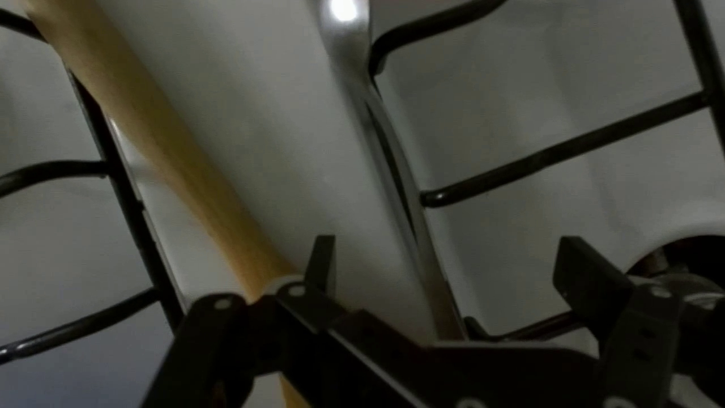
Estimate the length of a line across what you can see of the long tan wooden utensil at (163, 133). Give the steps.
True size ~ 2.1 cm
Edges: (139, 152), (182, 119)
Size in pixels = sqrt((182 - 139)**2 + (152 - 119)**2) = 54 px
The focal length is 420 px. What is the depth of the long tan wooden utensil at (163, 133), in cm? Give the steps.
Distance from the camera = focal length * true size / size in pixels = 420 * 2.1 / 54 = 16.3 cm
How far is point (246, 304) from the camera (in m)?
0.115
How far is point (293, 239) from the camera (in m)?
0.177
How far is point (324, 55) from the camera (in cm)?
17.1
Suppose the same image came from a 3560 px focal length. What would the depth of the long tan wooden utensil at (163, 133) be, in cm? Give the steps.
Distance from the camera = focal length * true size / size in pixels = 3560 * 2.1 / 54 = 138.4 cm
